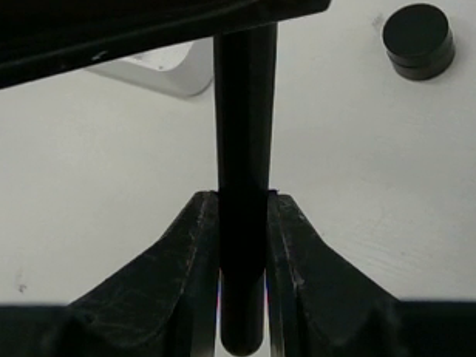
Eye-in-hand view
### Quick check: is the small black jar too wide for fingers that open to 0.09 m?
nope

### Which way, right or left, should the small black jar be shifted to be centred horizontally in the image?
left

